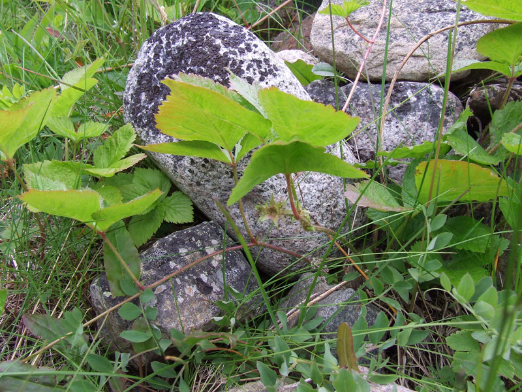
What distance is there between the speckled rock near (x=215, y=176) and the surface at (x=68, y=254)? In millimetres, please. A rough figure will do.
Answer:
149
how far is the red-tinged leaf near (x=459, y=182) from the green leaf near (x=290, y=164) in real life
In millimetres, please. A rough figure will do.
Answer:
150
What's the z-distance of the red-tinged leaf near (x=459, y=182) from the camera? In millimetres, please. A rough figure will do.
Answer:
446
